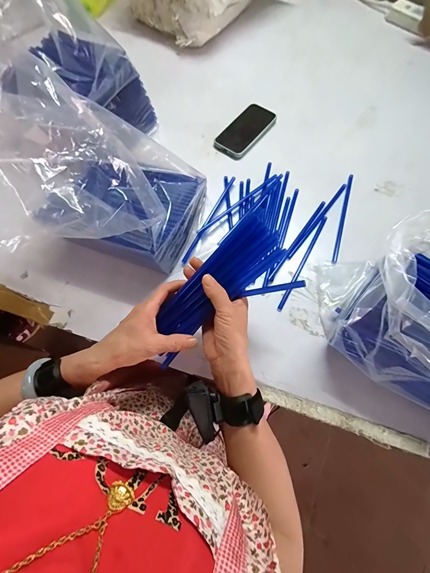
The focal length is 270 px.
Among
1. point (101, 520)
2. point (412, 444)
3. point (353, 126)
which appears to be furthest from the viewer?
point (353, 126)

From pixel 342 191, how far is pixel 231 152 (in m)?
0.26

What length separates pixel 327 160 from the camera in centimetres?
59.2

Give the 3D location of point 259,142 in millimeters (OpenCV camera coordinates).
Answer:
(101, -329, 609)

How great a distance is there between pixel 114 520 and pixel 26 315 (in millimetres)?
402

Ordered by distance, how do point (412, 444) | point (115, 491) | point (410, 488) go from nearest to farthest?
point (115, 491) < point (412, 444) < point (410, 488)

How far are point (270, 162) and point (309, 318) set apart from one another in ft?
1.15

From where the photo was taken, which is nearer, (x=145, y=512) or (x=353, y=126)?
(x=145, y=512)

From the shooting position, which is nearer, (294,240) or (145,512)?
(145,512)

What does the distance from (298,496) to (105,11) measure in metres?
1.78

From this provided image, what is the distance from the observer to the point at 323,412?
0.41 m

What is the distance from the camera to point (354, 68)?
73.5 cm

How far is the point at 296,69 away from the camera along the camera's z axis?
2.320ft

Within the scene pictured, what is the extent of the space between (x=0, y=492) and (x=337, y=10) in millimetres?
1238

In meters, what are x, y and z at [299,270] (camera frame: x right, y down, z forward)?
(0.159, -0.030, 0.500)

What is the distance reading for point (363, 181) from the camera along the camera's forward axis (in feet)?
1.88

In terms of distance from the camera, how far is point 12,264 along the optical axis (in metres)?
0.50

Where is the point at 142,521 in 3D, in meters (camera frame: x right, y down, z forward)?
(-0.056, 0.181, 0.205)

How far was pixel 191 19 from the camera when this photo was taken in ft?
2.27

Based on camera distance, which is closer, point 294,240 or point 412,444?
point 412,444

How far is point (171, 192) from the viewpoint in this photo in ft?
1.48

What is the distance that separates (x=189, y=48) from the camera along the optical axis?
28.88 inches

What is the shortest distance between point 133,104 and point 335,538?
1.43 meters
